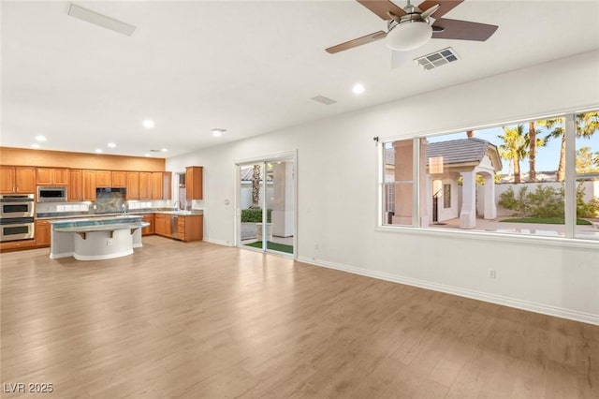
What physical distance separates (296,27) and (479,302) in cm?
397

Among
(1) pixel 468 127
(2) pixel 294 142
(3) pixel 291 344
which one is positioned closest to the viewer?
(3) pixel 291 344

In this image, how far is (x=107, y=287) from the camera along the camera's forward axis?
4.36m

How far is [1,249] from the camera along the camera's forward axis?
7211 millimetres

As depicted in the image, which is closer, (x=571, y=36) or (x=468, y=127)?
(x=571, y=36)

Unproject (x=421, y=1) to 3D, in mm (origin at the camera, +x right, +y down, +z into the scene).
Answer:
(987, -1599, 2273)

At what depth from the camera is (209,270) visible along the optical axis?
5.38 meters

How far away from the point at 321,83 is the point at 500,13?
2.04 m

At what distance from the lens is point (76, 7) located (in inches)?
89.3

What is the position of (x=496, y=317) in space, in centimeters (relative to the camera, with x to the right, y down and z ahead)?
(230, 137, 328)

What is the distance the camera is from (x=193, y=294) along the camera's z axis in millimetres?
4047

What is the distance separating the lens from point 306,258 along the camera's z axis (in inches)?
231

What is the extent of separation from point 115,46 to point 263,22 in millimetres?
1597

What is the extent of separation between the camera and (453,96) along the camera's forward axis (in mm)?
4016

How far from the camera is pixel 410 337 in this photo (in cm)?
282

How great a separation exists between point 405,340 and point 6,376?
338 centimetres

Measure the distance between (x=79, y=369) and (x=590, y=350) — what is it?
4.48 metres

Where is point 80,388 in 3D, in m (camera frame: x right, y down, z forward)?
(-1.62, 1.39, 2.08)

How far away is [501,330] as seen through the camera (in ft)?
9.75

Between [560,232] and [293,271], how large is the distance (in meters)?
3.87

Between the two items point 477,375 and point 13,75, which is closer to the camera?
point 477,375

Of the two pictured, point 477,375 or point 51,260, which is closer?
point 477,375

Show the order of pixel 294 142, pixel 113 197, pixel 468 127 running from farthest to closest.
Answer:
pixel 113 197
pixel 294 142
pixel 468 127
